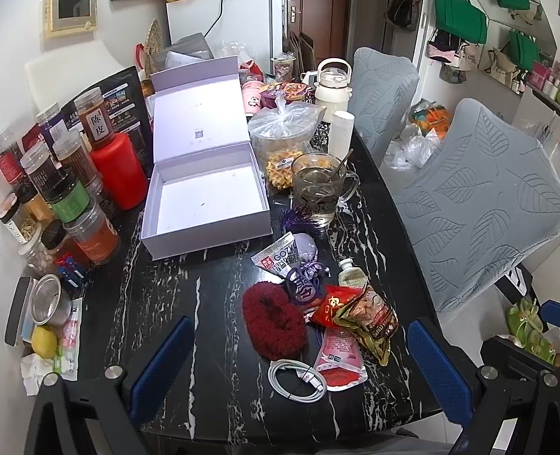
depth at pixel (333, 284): 15 inches
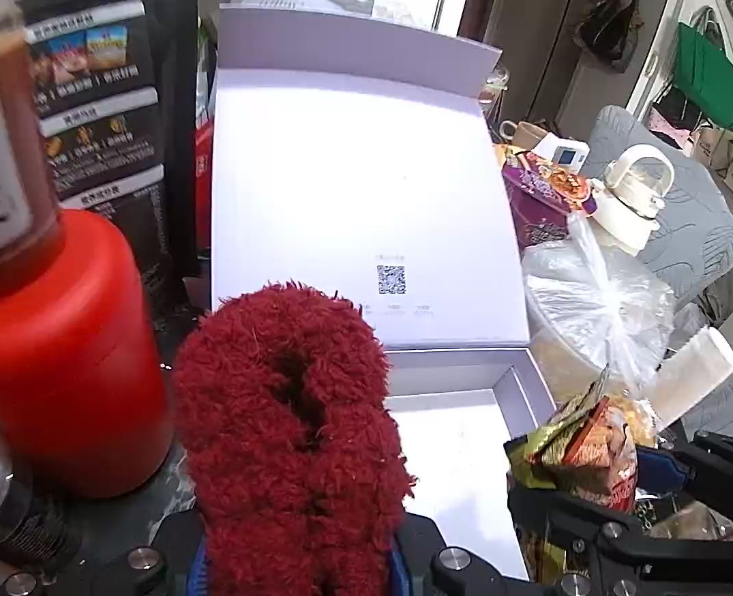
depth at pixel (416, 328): 11 inches
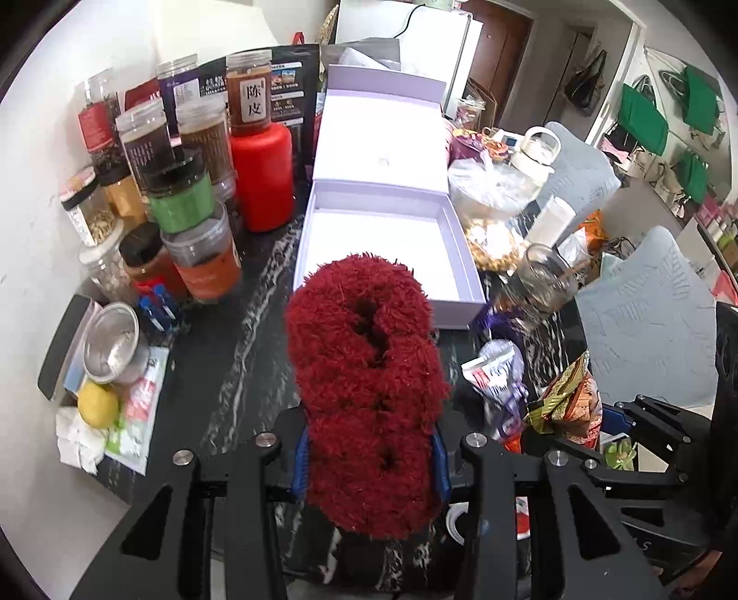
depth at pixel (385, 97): 17 inches
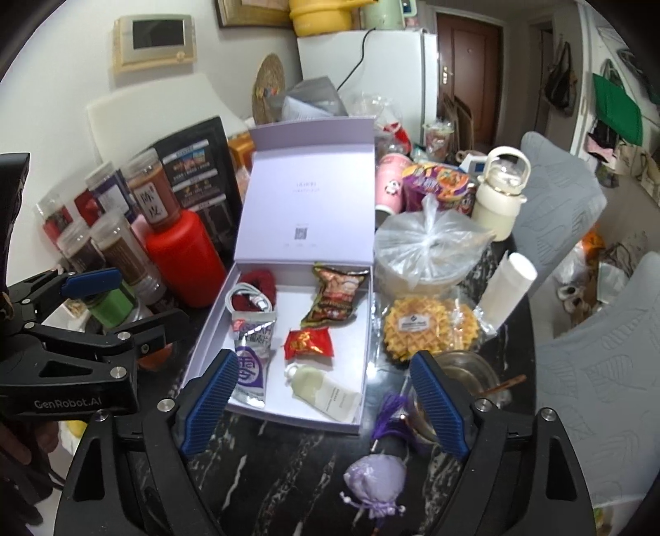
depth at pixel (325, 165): 16 inches
